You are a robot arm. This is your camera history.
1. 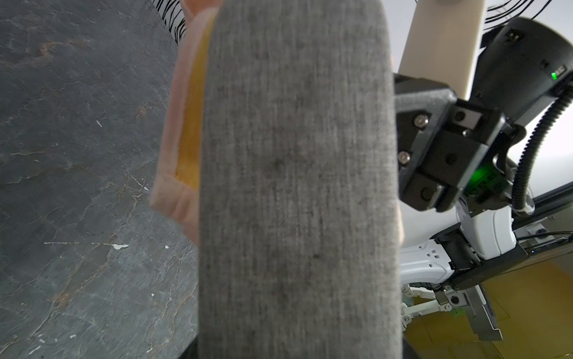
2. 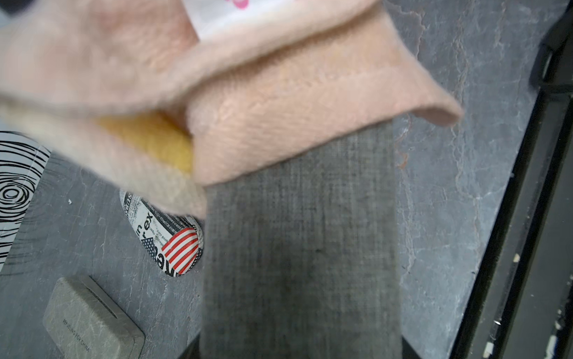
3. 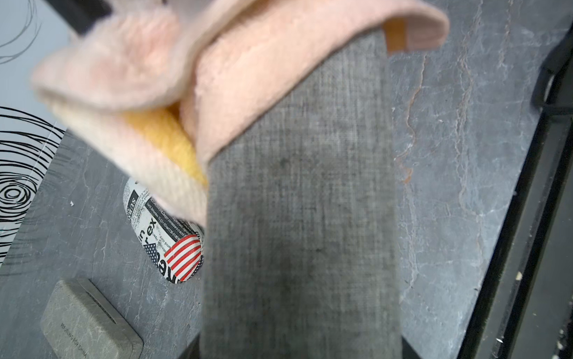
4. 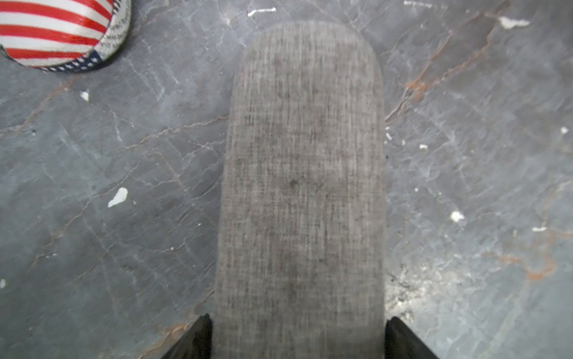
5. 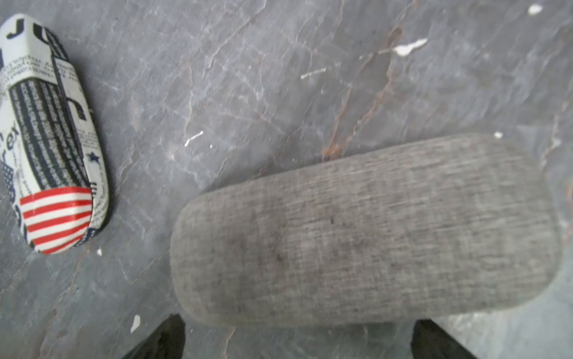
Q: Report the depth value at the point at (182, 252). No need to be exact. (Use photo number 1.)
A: 13 inches
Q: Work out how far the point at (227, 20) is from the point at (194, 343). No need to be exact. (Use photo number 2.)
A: 4 inches
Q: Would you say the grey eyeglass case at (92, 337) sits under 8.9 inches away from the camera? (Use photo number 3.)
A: No
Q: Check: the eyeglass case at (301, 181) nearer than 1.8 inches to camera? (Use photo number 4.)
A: No
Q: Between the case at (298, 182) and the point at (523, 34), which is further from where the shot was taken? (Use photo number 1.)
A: The point at (523, 34)
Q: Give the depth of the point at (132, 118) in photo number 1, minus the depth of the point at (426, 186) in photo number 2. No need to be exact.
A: 7 inches
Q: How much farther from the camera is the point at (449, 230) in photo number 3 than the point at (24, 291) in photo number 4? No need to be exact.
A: 3 inches
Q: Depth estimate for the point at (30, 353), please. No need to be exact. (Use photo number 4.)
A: 4 inches
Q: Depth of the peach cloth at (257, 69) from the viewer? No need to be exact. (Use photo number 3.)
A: 3 inches
